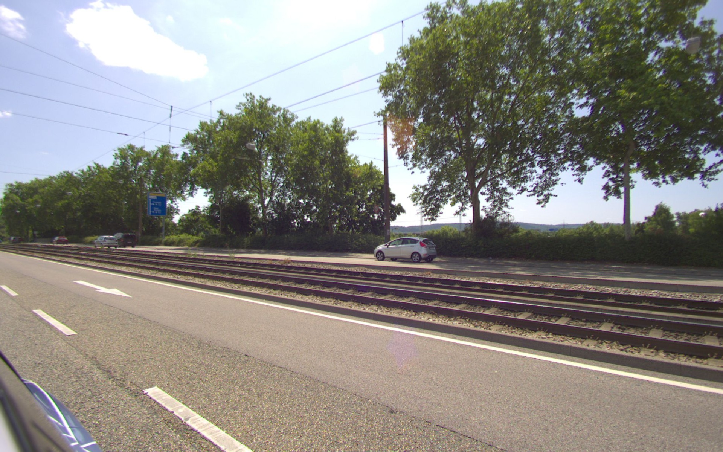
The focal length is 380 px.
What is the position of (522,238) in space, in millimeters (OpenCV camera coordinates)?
(11030, 882, 24814)

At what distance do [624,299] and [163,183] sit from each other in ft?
222

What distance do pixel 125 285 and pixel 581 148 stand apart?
25364 millimetres

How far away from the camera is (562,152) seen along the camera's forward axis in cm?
2346

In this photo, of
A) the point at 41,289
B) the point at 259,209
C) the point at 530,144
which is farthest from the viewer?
the point at 259,209

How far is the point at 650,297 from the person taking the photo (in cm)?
863

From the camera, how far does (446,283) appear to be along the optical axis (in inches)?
473

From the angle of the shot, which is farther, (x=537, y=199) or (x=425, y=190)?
(x=425, y=190)

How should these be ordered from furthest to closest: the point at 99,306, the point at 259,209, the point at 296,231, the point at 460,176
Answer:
the point at 259,209
the point at 296,231
the point at 460,176
the point at 99,306

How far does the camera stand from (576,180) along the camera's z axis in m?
25.4

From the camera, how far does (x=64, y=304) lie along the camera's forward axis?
8.29 metres

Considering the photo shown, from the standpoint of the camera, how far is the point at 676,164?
20.9 metres

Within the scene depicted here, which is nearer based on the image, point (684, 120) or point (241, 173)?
point (684, 120)

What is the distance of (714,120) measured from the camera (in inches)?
741

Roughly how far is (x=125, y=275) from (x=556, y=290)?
14.8 metres

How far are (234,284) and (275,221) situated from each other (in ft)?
94.4

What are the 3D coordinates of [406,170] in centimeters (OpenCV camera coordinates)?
(406, -426, 3005)

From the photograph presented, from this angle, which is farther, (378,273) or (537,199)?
(537,199)

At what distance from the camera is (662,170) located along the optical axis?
70.6 feet

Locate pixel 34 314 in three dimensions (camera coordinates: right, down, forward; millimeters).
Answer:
(-6087, 1648, 7106)

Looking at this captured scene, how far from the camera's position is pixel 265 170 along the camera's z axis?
179 ft

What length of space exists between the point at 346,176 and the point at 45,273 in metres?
26.0

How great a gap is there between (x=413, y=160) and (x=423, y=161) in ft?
10.8
